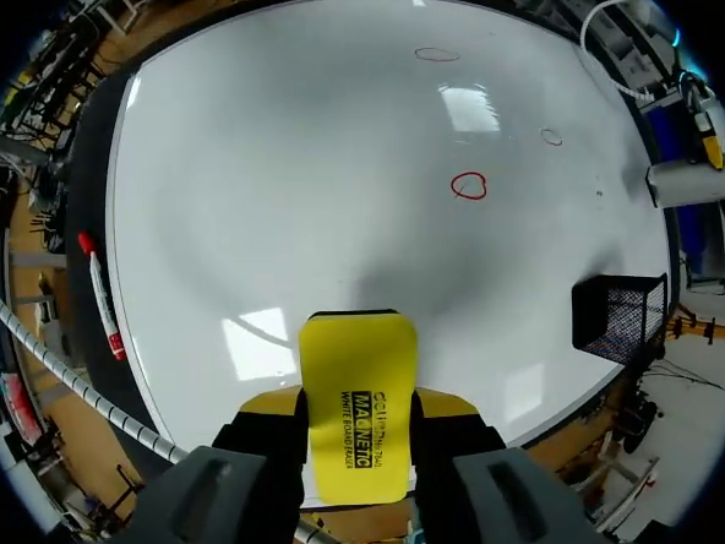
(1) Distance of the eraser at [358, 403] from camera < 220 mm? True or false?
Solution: true
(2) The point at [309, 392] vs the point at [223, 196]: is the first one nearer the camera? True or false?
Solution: true
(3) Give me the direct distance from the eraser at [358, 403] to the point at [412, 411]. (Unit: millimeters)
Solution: 22 mm
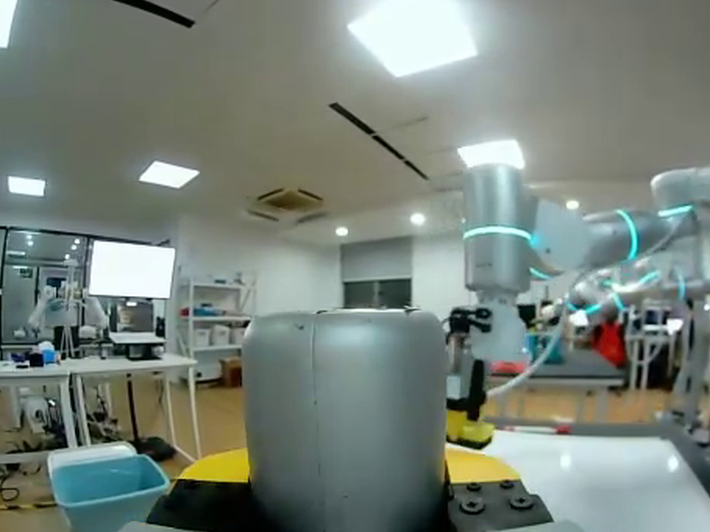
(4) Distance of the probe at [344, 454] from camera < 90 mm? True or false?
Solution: true
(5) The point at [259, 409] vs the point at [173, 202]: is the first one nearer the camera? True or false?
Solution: true
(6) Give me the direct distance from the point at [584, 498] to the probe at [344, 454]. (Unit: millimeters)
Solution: 467 mm
